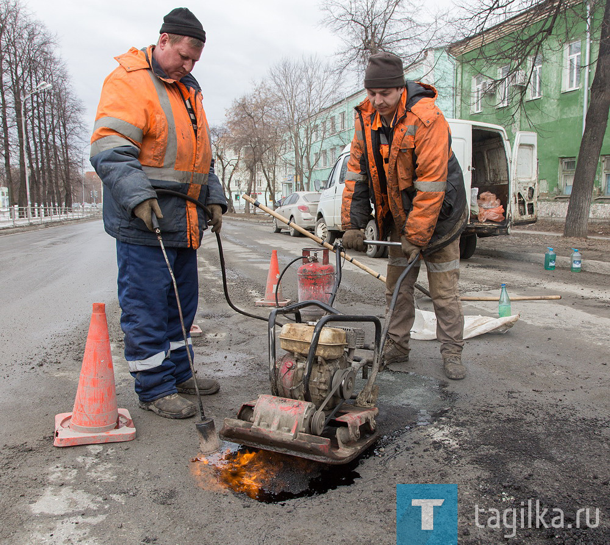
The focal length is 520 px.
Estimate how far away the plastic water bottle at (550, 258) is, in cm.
914.8
